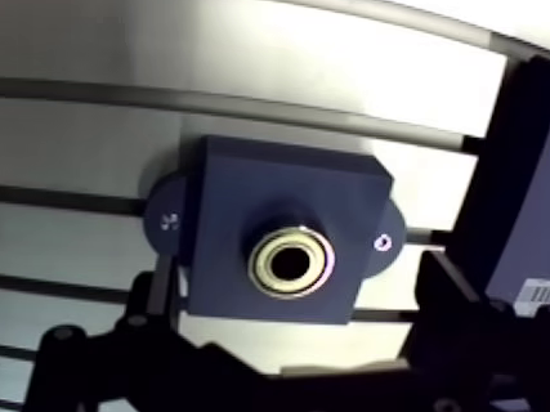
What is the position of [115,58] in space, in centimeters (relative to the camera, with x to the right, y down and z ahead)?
(-6.1, -5.8, 17.9)

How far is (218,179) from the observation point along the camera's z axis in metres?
0.18

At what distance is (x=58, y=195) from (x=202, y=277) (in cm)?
7.7

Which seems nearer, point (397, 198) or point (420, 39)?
point (420, 39)

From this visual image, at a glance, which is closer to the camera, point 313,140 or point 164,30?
point 164,30

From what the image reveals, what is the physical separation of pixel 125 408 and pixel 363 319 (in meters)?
0.15

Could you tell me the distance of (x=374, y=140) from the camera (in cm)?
21.2

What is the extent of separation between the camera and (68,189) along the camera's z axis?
0.661ft

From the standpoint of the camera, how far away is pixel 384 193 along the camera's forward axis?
0.20m

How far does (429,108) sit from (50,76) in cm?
16.0

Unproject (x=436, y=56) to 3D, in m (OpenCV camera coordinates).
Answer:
(0.070, -0.063, 0.197)

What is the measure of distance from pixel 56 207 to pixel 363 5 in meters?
0.16

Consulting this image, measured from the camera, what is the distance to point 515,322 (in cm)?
13.0

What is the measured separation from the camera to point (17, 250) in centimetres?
21.1

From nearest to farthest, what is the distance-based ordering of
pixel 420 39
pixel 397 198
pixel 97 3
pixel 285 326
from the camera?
1. pixel 97 3
2. pixel 420 39
3. pixel 397 198
4. pixel 285 326

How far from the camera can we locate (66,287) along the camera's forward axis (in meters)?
0.23

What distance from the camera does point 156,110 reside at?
19.3cm

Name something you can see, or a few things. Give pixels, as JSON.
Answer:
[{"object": "small screw", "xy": [384, 240]}]
